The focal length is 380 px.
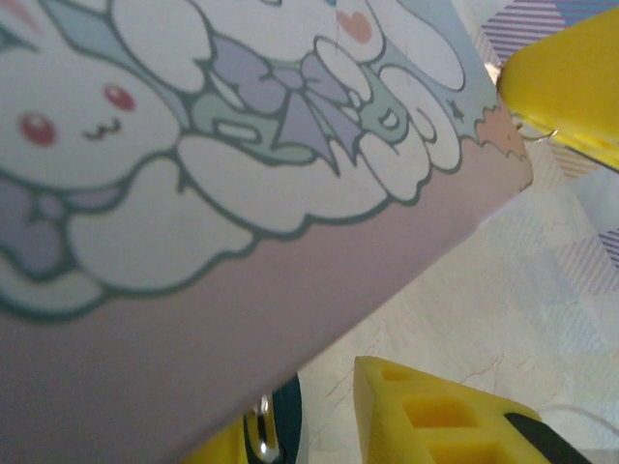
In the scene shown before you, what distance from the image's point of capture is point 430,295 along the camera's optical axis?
182 millimetres

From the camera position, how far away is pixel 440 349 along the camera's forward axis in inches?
6.71

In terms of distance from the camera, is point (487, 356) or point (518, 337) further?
point (518, 337)

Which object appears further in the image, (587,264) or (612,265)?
(612,265)

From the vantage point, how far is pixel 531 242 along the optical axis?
0.308 metres

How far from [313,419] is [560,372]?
216mm

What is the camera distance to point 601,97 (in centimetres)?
9.1

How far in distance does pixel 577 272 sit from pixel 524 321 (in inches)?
6.91

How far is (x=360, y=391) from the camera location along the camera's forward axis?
8.5cm

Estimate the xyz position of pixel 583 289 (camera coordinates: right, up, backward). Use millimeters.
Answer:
(263, -53, -354)

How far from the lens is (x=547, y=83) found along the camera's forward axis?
0.333ft

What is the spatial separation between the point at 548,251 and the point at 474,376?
0.206 m

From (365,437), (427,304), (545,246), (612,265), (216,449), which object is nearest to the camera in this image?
(216,449)

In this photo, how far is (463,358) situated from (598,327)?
249mm

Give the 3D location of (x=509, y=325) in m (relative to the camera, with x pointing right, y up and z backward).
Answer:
(0.123, -0.055, -0.225)

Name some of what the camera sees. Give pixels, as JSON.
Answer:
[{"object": "padlock", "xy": [277, 433]}]

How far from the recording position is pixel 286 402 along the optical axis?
0.333 ft

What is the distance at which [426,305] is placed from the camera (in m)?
0.176
